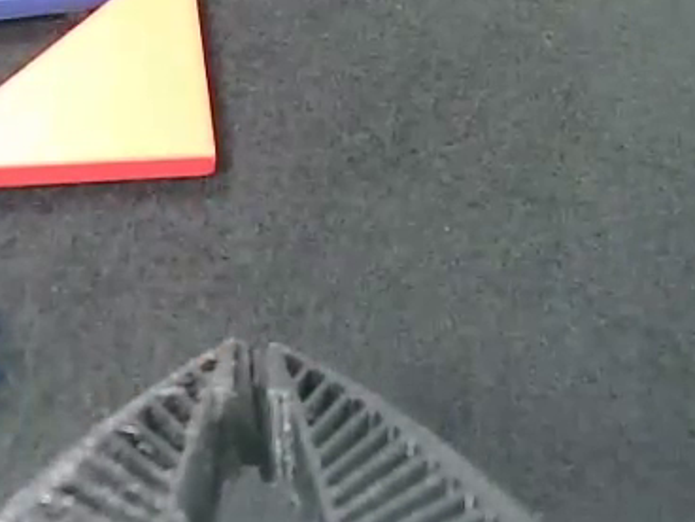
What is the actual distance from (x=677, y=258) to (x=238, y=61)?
11.6 centimetres

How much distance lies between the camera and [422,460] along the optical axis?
0.10 meters

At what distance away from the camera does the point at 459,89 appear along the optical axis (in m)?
0.22

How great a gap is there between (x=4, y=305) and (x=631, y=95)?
16.2 centimetres

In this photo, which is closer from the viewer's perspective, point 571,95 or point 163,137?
point 163,137

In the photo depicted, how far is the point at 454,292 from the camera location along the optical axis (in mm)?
195

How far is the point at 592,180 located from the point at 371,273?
6.2 centimetres

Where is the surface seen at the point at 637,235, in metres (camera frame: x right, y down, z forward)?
(0.069, -0.006, 0.208)

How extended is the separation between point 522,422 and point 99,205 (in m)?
0.10

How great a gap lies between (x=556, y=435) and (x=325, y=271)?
0.197 feet

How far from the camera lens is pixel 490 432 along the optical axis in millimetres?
183

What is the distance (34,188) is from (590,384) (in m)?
0.13

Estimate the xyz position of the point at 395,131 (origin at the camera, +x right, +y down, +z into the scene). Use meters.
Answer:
(0.012, -0.032, 0.210)

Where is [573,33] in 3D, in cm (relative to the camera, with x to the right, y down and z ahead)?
(6.0, -6.1, 23.1)

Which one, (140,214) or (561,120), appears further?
(561,120)

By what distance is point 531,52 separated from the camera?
0.23m

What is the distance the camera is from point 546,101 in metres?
0.22

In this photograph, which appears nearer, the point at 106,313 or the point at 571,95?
the point at 106,313

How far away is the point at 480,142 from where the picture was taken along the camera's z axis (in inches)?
8.36

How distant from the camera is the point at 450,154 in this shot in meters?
0.21

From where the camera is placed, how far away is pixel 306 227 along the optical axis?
195mm
